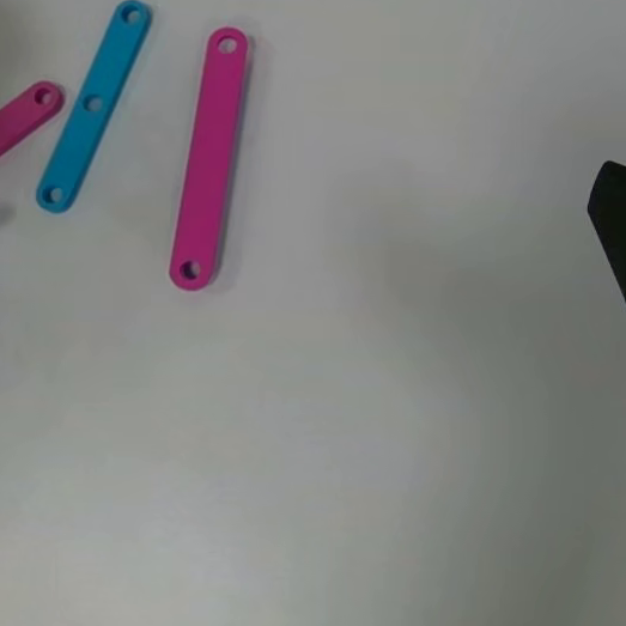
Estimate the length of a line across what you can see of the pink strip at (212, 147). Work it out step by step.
True span: about 13.4 cm
Edges: (189, 290), (232, 29)
Span in pixels = sqrt((232 - 189)^2 + (290 - 29)^2) = 265 px
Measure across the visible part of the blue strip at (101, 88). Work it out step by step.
True span: about 12.1 cm
Edges: (49, 211), (138, 2)
Span in pixels = sqrt((138 - 49)^2 + (211 - 2)^2) = 227 px
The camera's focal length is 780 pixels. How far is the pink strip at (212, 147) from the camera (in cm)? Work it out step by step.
Depth = focal length * true span / span in pixels = 780 * 13.4 / 265 = 39.4 cm
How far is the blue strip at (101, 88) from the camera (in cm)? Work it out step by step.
Depth = focal length * true span / span in pixels = 780 * 12.1 / 227 = 41.6 cm
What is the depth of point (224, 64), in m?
0.387
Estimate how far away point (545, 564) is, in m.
0.323
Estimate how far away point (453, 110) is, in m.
0.376
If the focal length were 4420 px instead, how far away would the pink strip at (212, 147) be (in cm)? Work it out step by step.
Depth = focal length * true span / span in pixels = 4420 * 13.4 / 265 = 223.5 cm
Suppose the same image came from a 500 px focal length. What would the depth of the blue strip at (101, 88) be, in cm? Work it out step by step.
Depth = focal length * true span / span in pixels = 500 * 12.1 / 227 = 26.7 cm
